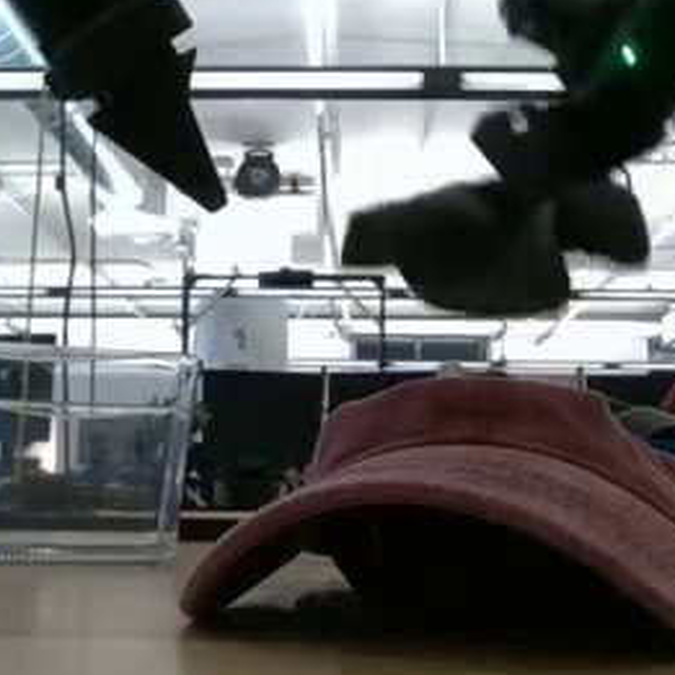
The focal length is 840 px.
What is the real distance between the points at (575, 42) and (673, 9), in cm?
5.9
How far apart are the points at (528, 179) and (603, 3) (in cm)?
9.6
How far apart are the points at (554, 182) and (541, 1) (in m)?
0.10
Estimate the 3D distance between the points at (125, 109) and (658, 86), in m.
0.27
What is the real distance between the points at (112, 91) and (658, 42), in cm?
26.4
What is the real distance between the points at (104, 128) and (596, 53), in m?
0.26
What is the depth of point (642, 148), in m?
0.50
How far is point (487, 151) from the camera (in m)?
0.45
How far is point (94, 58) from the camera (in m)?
0.32
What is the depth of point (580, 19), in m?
0.45
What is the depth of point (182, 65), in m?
0.38
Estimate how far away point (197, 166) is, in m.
0.41
